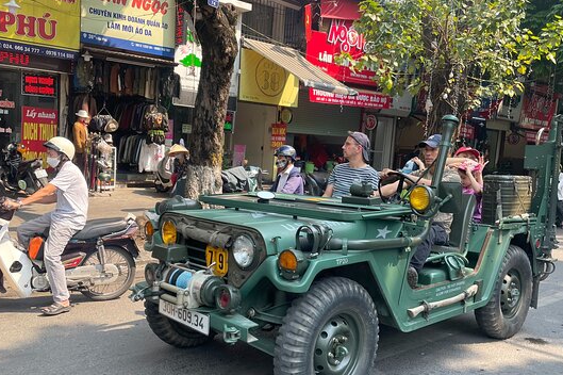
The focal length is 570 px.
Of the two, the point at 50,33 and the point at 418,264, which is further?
the point at 50,33

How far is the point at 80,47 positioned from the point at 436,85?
750cm

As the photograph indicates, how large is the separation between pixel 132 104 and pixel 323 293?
37.9 ft

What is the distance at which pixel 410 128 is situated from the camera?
2231cm

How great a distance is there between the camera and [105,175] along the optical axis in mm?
12514

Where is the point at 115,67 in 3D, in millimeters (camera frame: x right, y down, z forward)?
(-3841, -2767, 13334)

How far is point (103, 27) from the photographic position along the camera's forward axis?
41.6ft

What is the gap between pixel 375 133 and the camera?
20872mm

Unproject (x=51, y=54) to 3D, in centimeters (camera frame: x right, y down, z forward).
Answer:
(-475, -274, 1192)

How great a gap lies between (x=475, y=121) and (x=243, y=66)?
11292 millimetres

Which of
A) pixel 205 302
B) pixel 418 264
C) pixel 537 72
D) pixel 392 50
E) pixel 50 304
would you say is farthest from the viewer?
pixel 537 72

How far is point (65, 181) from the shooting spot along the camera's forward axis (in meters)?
5.36

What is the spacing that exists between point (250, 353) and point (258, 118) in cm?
1299

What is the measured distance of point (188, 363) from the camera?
4329 millimetres

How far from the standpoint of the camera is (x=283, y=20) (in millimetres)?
16530

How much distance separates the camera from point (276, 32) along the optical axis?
16.5 meters

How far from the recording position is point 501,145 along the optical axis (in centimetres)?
2640

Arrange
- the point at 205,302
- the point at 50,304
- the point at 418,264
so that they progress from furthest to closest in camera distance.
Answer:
the point at 50,304 → the point at 418,264 → the point at 205,302

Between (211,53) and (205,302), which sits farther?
(211,53)

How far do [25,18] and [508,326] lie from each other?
1061 centimetres

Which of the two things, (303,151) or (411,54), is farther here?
(303,151)

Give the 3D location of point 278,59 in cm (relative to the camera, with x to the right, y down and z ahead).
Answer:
(-8, -326, 1470)

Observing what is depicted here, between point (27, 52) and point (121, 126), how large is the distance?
2968 mm
